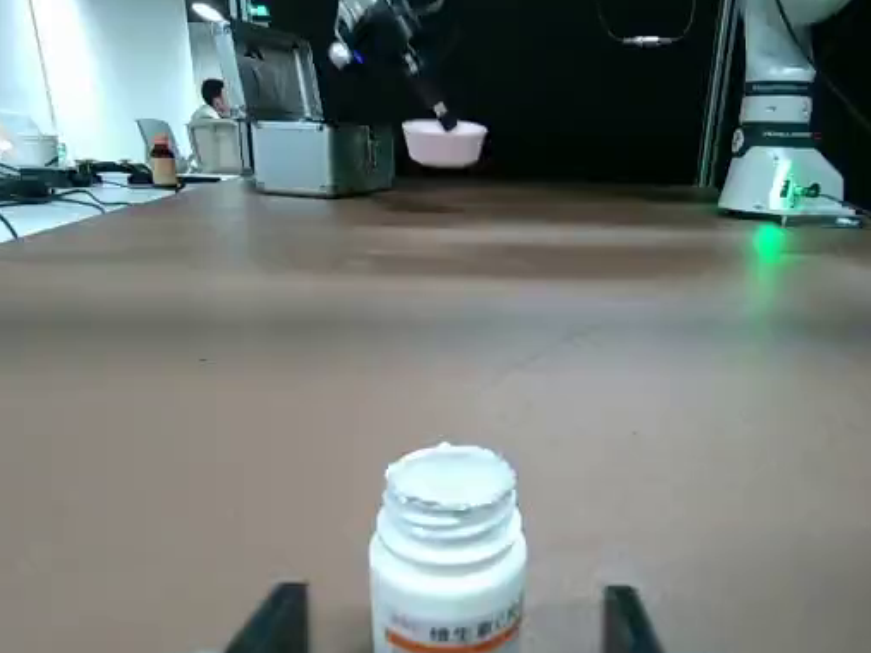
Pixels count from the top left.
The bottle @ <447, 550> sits 3 centimetres from the gripper's fingertips.
